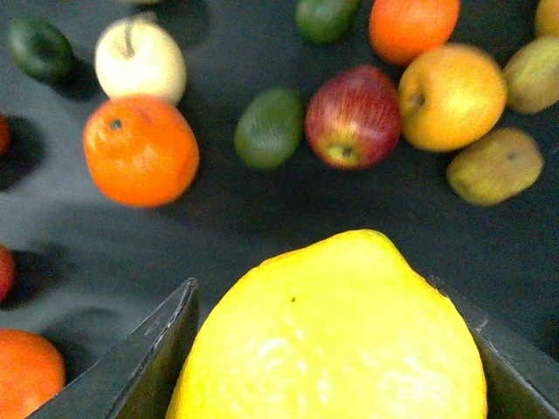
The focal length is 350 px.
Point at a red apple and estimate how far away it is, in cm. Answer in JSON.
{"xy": [355, 116], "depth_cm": 28.1}
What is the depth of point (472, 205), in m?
0.314
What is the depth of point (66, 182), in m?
0.359
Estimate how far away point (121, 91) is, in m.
0.314
